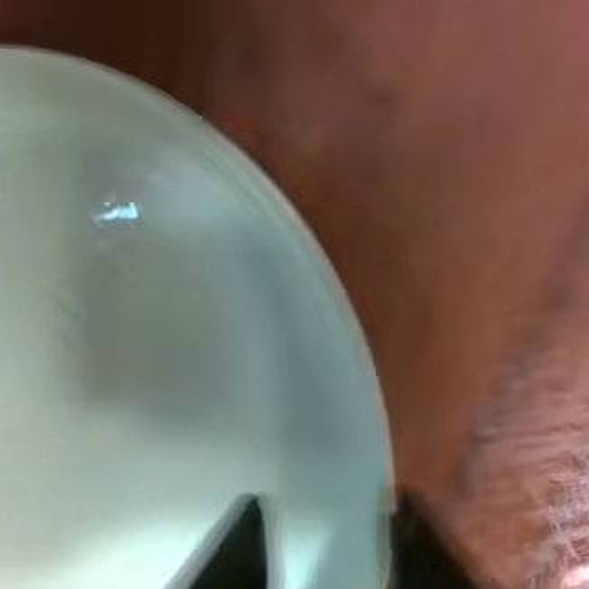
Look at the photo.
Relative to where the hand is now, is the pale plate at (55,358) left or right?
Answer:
Left.
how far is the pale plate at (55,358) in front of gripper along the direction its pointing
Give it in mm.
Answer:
Around 55mm.
